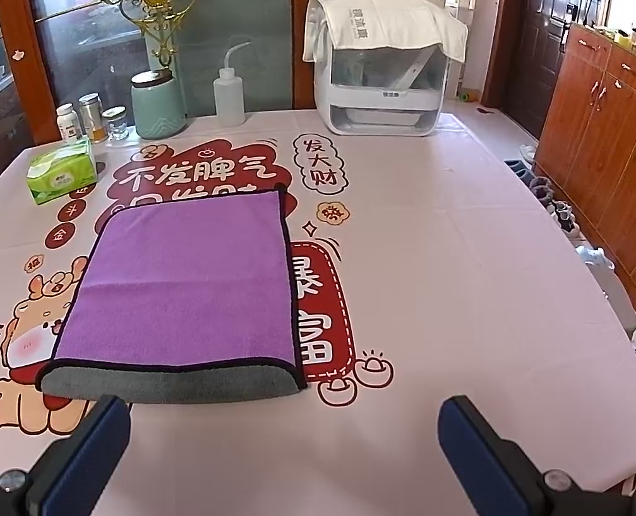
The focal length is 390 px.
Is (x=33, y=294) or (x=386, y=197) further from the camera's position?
(x=386, y=197)

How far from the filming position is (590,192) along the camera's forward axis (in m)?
1.728

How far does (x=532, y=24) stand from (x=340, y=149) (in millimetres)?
3015

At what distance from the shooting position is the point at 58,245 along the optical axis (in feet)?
1.686

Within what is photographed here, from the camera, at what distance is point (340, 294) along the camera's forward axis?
47.0 centimetres

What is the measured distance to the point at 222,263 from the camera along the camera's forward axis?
1.615 ft

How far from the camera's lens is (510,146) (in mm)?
2563

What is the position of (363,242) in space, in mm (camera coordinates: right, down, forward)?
(64, -22, 541)

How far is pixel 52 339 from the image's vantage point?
391 mm

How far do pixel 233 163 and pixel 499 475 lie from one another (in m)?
0.685

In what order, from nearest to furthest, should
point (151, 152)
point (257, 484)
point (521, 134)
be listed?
point (257, 484), point (151, 152), point (521, 134)

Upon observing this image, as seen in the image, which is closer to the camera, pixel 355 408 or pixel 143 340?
pixel 355 408

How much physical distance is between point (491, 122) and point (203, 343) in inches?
126.10

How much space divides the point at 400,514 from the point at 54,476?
1.045 ft

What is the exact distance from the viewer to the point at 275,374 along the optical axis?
0.359m

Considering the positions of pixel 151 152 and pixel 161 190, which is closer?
pixel 161 190

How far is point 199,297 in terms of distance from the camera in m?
0.450

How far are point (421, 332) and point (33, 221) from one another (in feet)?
2.165

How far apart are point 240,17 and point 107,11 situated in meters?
0.309

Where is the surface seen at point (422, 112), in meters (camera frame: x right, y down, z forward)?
(0.226, -0.312, 0.767)

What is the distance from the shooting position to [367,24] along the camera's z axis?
60.6cm

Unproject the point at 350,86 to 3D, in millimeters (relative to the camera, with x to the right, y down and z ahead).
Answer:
(66, -330, 692)

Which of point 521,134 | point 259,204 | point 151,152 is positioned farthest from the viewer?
point 521,134
